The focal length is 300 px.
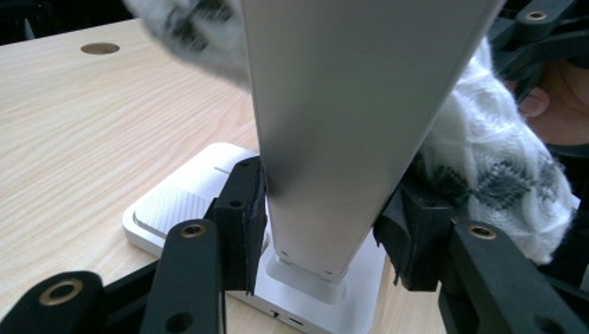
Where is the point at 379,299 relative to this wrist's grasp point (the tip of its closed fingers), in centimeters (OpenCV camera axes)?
(4.6, 7.9, 8.1)

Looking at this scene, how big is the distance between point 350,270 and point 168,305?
0.166 metres

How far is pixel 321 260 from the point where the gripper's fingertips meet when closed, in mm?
44

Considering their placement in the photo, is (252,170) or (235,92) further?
(235,92)

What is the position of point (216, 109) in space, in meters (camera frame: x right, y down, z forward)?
(-0.091, -0.067, 0.350)

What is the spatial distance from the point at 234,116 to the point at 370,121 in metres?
0.300

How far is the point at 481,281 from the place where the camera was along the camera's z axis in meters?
0.056

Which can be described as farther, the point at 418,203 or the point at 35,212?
the point at 35,212

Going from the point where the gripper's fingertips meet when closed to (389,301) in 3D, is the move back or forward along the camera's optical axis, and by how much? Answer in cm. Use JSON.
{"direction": "forward", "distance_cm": 8.2}

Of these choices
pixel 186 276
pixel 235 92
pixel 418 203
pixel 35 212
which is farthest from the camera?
pixel 235 92

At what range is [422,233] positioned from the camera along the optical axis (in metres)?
0.076

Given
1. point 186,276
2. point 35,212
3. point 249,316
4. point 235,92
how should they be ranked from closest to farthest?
point 186,276, point 249,316, point 35,212, point 235,92

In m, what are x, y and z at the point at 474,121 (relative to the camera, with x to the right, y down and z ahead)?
(0.054, -0.014, 0.090)

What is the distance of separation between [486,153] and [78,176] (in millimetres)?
278

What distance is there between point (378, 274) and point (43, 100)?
370 mm

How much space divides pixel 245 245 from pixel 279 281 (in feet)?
0.380

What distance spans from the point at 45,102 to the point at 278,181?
349mm

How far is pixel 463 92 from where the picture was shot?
88mm

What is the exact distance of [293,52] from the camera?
0.055 meters

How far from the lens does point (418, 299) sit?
7.81 inches

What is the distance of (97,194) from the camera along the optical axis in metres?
0.231

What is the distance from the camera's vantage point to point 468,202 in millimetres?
97

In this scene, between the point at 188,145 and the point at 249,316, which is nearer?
the point at 249,316

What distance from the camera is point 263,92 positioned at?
6.6 cm

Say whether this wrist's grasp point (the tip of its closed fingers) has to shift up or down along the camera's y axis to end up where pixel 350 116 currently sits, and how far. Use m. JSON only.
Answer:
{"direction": "up", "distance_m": 0.018}

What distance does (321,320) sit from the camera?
0.549 feet

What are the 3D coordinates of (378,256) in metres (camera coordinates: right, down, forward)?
(0.059, 0.063, 0.211)
